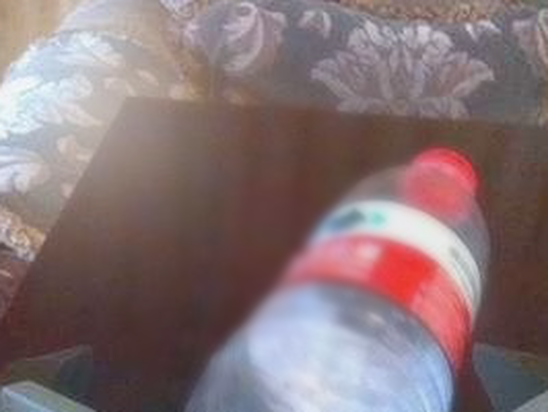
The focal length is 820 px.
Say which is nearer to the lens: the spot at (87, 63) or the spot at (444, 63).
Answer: The spot at (87, 63)
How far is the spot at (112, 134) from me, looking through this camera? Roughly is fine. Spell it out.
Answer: Forty-eight centimetres
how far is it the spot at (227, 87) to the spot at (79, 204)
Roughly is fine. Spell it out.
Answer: One hundred one centimetres
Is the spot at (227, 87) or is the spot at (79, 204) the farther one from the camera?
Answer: The spot at (227, 87)
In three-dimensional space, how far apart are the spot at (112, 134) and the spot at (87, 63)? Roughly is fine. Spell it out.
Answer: Seventy-seven centimetres
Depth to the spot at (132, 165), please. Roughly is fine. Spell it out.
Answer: Forty-five centimetres
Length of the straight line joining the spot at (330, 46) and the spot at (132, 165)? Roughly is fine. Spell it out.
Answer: One hundred centimetres
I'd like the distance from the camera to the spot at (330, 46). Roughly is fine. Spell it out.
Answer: One hundred forty centimetres
